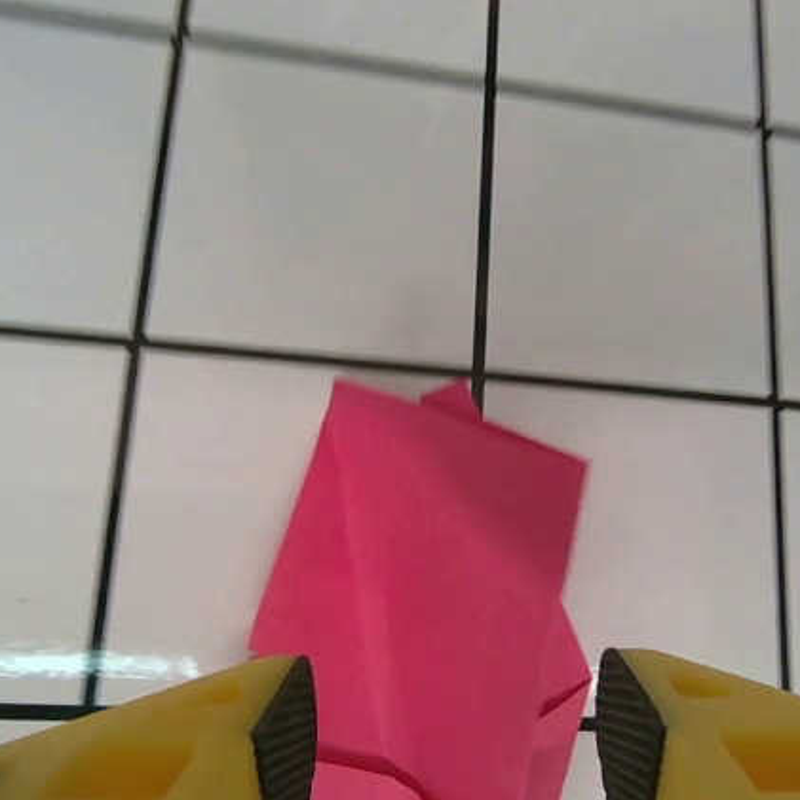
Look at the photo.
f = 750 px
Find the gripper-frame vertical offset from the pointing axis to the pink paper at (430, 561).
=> You'd move 6.0 cm down.
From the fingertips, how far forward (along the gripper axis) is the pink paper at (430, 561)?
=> It's 10.4 cm.
